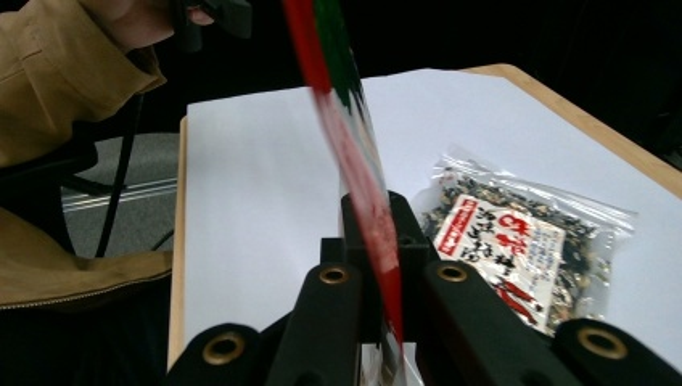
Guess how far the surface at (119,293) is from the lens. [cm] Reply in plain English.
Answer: About 35.5 centimeters from the camera.
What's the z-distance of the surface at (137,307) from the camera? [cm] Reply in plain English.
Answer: Maybe 36.0 centimeters.
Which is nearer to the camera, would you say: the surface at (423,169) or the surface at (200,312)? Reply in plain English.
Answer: The surface at (200,312) is closer.
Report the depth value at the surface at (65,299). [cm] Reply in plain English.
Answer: Around 30.5 centimeters.
